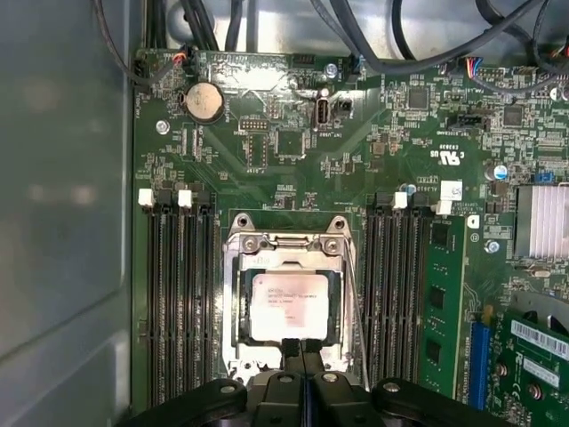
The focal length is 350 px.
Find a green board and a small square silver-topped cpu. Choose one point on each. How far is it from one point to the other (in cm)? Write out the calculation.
Green board: at (277, 168), depth ≈ 20.3 cm
Small square silver-topped cpu: at (289, 302), depth ≈ 19.8 cm
Gap across the image ≈ 7.6 cm
Depth gap = 20.3 − 19.8 = 0.5 cm
Total distance = √(gap across the image² + depth gap²) = √(7.6² + 0.5²) = 7.6 cm
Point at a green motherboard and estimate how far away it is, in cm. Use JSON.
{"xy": [287, 144], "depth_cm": 20.3}
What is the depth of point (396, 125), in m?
0.205
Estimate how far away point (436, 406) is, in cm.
9.8
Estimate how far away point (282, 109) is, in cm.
20.2
